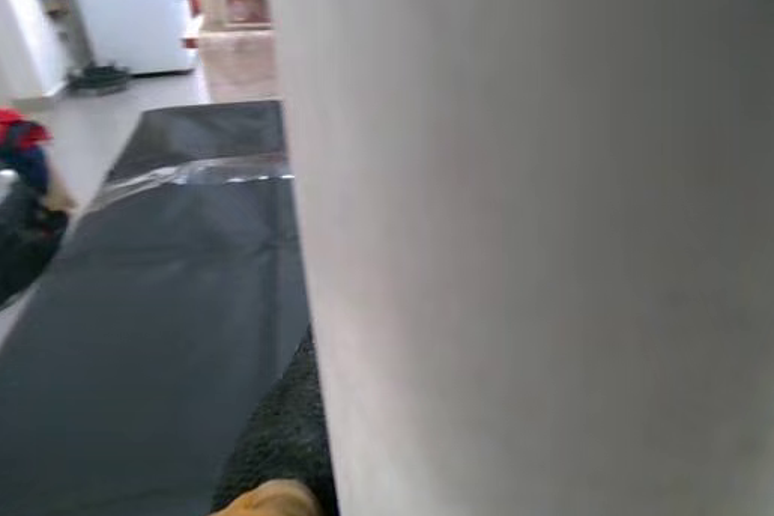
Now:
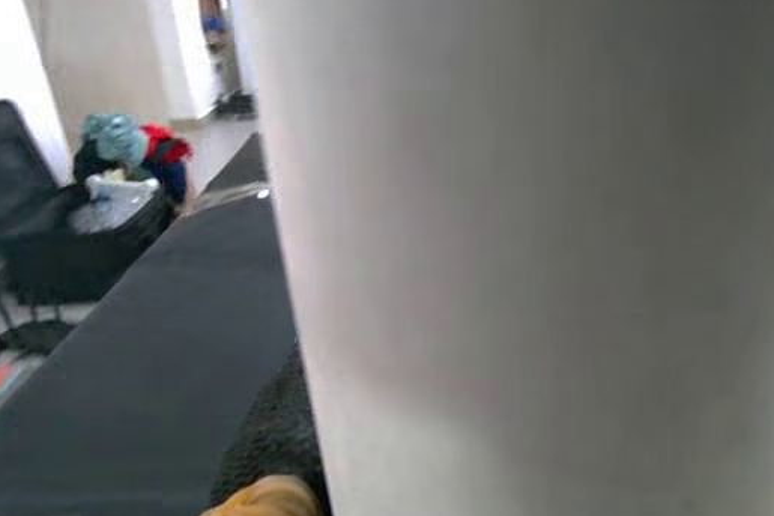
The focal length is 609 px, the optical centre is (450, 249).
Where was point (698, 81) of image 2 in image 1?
out of view
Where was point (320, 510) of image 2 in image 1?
on the gripper
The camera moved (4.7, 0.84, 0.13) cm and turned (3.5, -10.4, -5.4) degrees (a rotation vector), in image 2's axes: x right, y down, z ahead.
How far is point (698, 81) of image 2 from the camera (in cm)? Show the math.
Match in image 1: out of view, so can't triangulate
Depth ≈ 4.3 cm
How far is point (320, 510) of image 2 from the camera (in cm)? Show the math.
Match in image 1: it moves with the camera, so can't triangulate
Depth ≈ 7.0 cm
